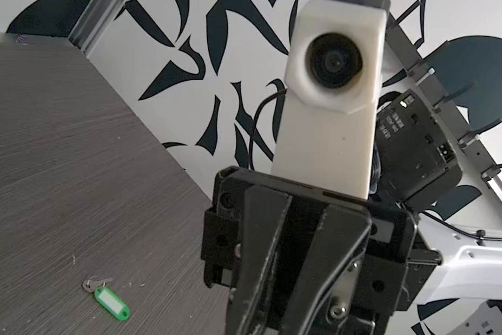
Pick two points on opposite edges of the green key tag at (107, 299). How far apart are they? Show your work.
Actual size ≈ 4.9 cm
Edge pixels: (97, 289), (127, 318)
Size in pixels = √((127 − 97)² + (318 − 289)²) = 42 px
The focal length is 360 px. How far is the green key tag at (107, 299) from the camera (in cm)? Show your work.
Depth = focal length × actual size ÷ size in pixels = 360 × 4.9 ÷ 42 = 42.0 cm
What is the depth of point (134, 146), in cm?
66.2
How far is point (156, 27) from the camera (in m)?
0.70
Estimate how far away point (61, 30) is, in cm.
67.6
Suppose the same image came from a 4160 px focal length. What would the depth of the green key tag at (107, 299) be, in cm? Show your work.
Depth = focal length × actual size ÷ size in pixels = 4160 × 4.9 ÷ 42 = 485.3 cm
